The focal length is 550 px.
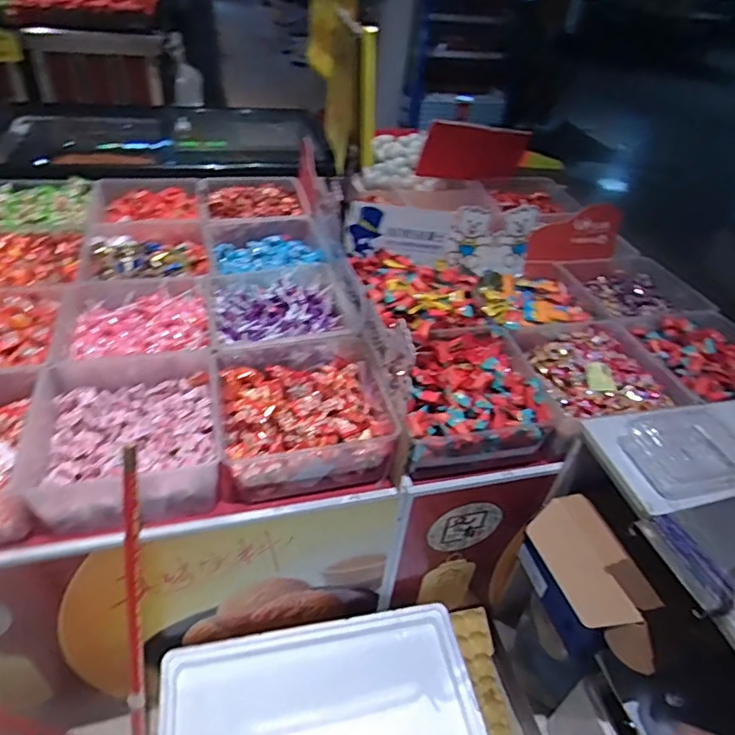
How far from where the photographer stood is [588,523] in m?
0.975

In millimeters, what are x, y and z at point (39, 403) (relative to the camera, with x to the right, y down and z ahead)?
(-578, 63, 973)

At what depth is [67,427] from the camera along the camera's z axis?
3.190 ft

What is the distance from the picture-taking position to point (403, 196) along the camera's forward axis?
1.892 m

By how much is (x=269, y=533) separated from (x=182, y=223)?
2.979 feet

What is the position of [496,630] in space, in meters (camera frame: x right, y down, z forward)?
(0.328, 0.669, 1.402)

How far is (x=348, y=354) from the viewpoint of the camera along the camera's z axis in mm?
1255

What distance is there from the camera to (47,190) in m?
1.541

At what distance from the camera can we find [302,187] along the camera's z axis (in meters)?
1.720

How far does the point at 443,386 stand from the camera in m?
1.098

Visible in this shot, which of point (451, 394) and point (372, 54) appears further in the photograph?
point (451, 394)

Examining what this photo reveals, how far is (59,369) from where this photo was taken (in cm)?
102.9

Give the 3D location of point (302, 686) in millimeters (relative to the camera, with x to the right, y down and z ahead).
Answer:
(-131, 639, 1108)

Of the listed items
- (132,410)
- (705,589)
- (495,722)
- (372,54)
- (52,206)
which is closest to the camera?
(705,589)

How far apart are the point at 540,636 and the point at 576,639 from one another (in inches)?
10.45

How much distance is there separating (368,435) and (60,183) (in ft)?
4.031

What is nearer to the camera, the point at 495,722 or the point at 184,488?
the point at 184,488

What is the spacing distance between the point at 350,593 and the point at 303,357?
516mm

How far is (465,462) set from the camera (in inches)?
41.76

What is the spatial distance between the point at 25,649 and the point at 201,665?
0.335m

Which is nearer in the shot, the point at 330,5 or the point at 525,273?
the point at 330,5

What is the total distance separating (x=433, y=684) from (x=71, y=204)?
1.509m

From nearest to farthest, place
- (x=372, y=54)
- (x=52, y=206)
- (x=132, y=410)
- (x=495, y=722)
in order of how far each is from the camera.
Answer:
(x=372, y=54), (x=132, y=410), (x=495, y=722), (x=52, y=206)
